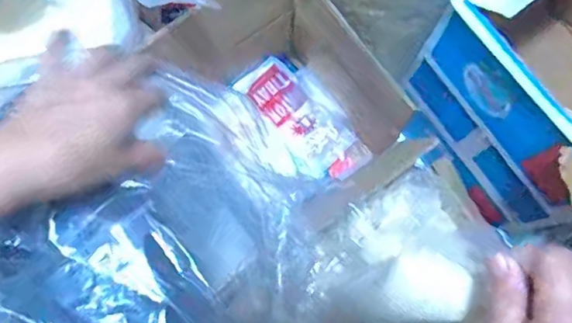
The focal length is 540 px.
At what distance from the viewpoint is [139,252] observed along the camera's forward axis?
38.4cm

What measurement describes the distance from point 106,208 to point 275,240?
0.161m

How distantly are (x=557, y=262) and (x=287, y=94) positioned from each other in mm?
610

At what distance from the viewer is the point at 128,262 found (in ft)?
1.249

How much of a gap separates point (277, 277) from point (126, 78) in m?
0.216

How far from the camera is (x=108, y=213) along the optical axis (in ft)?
1.253

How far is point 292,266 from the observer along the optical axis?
0.493 metres

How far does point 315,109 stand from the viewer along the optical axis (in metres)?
0.834

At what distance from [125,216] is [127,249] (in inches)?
0.93

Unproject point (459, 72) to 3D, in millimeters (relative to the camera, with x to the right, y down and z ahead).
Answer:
(204, -105, 636)

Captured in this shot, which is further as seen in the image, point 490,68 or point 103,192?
point 490,68

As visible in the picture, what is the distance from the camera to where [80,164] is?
341mm

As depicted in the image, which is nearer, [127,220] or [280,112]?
[127,220]

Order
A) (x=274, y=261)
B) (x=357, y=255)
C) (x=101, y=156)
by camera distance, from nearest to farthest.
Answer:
(x=101, y=156)
(x=274, y=261)
(x=357, y=255)

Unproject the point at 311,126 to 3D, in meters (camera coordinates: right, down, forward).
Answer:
(0.039, -0.054, 0.829)

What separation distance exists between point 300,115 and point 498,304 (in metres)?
0.581

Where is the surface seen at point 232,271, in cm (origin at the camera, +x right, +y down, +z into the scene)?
(-4.5, 9.1, 44.8)

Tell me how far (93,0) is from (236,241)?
25.91 inches

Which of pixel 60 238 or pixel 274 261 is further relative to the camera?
pixel 274 261

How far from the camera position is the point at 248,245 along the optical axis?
467 mm

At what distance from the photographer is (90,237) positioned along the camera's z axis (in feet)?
1.229

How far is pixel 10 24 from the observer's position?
85.0 centimetres

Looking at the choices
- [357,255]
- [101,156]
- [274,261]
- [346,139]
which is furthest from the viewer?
[346,139]
